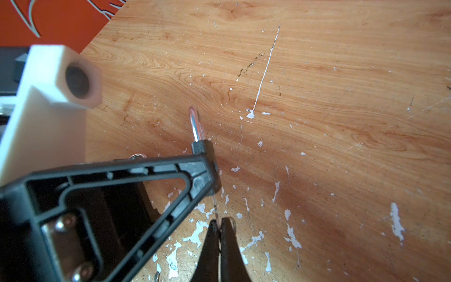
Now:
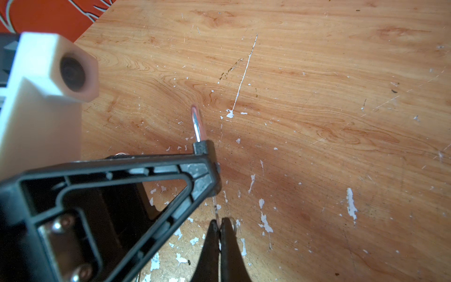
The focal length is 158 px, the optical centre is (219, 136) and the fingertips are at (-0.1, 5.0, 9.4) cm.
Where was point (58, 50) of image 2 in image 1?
[64, 61]
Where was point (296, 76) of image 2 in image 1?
[326, 71]
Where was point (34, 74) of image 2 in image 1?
[42, 83]
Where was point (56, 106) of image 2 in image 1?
[62, 113]
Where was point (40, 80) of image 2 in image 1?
[47, 88]
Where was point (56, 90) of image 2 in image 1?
[62, 97]
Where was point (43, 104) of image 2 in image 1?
[50, 110]
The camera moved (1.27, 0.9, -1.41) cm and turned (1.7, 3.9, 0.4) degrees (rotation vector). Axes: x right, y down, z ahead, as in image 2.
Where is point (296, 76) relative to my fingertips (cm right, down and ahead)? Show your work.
Match in image 1: (326, 71)
Lens distortion: small
With the camera's turn undone = (326, 71) rotated by (-1.7, -3.9, -0.4) degrees = (309, 78)
Parallax in x = 309 - 296 = 13 px
Pixels from centre = 309 - 219 = 90 px
Depth = (focal length · move right - pixels from centre · move ahead) / parallax = (158 · 1.27 - 90 · (-1.41)) / 13 = (200.66 - (-126.9)) / 13 = 327.56 / 13 = 25.2 cm
Right of the camera ≈ 12.2 cm
Down from the camera ≈ -9.0 cm
Offset = (right, down, depth) - fingertips = (12.2, -9.0, 25.2) - (-0.1, 5.0, 9.4) = (12.3, -14.0, 15.8) cm
Would closing now pinch that exact spot? no
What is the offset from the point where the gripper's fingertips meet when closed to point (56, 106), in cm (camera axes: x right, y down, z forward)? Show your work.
Match in image 1: (62, 113)
Lens distortion: small, but non-square pixels can throw off triangulation
Estimated depth ≈ 9.7 cm
Right of the camera ≈ -10.1 cm
Down from the camera ≈ -1.7 cm
Offset = (right, down, depth) - fingertips = (-10.1, -1.7, 9.7) - (-0.1, 5.0, 9.4) = (-10.0, -6.7, 0.3) cm
Would closing now pinch that exact spot? no
